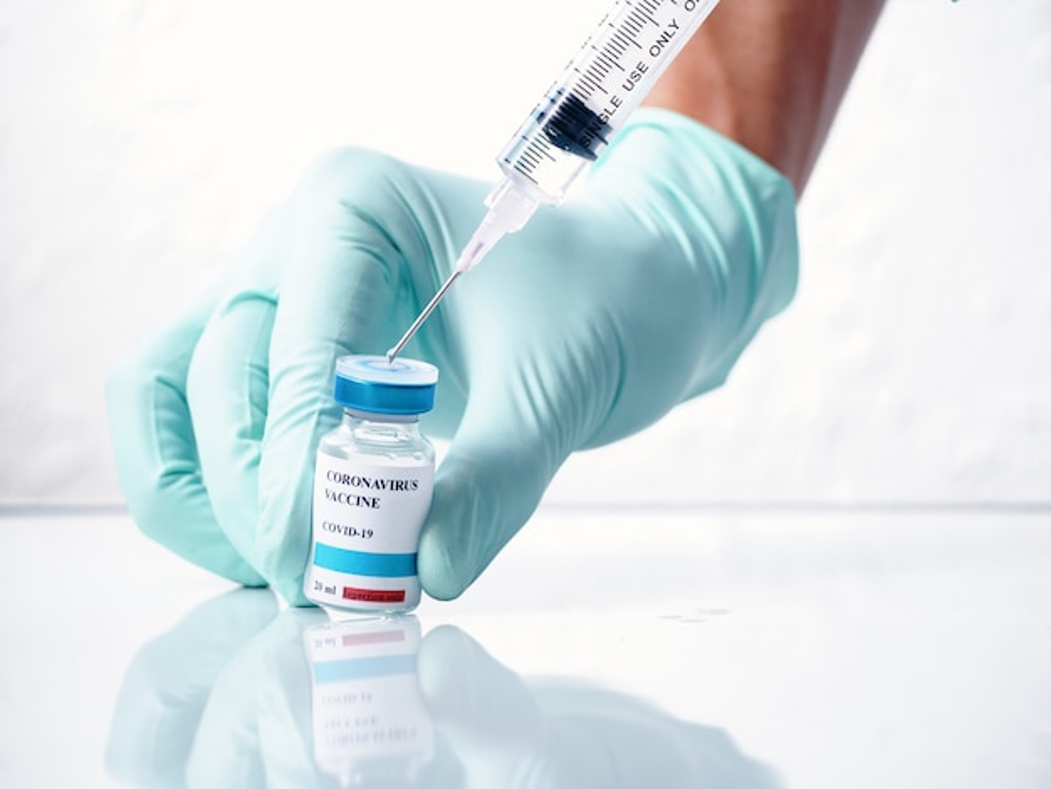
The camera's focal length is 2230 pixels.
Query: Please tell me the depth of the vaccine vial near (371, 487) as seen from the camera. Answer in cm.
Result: 43.7
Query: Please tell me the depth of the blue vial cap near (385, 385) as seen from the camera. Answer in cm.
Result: 43.1
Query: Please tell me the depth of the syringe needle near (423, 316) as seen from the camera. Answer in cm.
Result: 45.1
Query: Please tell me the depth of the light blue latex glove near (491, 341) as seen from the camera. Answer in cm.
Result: 48.7
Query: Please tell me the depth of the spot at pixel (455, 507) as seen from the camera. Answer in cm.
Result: 44.8
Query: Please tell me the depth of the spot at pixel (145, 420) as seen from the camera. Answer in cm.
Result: 50.7
